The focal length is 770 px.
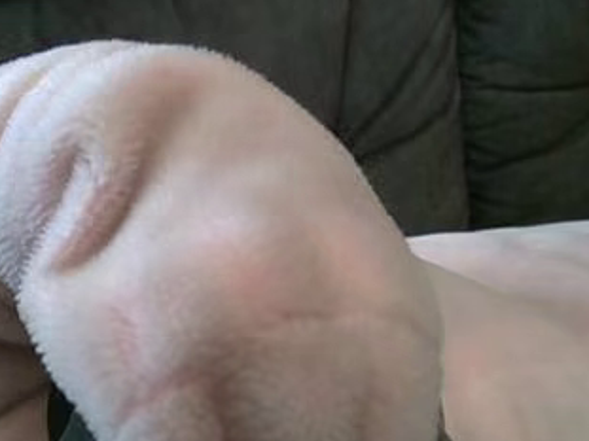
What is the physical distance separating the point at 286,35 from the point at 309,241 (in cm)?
60.2

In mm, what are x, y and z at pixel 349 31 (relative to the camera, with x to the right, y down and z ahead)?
(43, -157, 674)

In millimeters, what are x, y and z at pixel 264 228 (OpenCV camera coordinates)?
(-3, 1, 63)

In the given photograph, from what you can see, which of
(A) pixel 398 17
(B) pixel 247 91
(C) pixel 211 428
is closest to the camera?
(C) pixel 211 428

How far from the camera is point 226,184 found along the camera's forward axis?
0.068 m

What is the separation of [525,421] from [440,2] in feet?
2.121

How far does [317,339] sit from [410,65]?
0.669 m

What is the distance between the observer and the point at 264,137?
2.94 inches

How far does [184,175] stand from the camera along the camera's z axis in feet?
0.224

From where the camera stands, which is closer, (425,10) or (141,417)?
(141,417)

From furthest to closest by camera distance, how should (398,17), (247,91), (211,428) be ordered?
(398,17), (247,91), (211,428)

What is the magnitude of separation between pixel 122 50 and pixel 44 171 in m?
0.018

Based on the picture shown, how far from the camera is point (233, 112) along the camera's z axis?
2.99 inches

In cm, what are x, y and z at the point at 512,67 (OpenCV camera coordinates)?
(19.4, -13.7, 75.0)

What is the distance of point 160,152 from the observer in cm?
7.1

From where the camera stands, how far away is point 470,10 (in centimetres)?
73.5

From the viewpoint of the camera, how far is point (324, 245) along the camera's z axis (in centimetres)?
6.5

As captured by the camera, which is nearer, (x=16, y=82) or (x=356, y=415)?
(x=356, y=415)

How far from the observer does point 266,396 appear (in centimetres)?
5.6

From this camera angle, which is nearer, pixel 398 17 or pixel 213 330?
pixel 213 330

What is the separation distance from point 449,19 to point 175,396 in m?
0.712

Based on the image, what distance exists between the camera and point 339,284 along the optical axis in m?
0.063
